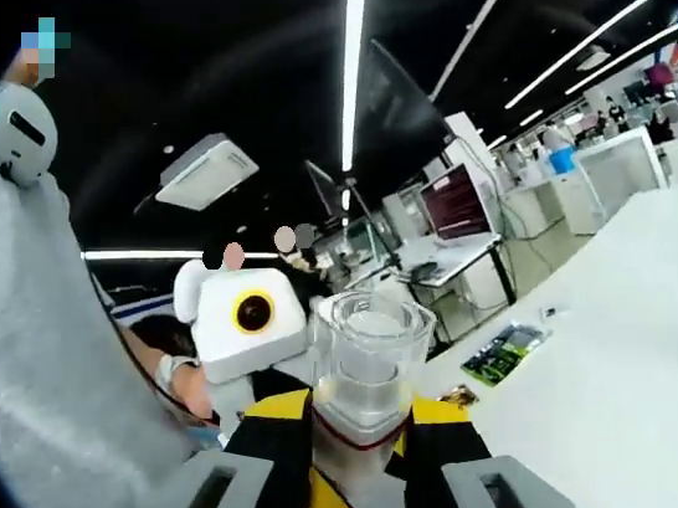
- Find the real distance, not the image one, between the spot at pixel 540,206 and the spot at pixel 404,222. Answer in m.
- They're about 2.88m apart.
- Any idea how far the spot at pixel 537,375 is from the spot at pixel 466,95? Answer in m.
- The distance is about 4.87m.
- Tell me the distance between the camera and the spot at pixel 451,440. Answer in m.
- Around 0.06m.
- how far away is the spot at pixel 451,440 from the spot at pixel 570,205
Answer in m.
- ~3.17m
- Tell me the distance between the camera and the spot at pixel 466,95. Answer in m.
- Roughly 3.60m.
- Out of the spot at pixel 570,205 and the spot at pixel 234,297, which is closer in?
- The spot at pixel 234,297 is nearer.
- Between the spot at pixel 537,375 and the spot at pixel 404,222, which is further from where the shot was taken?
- It would be the spot at pixel 404,222.
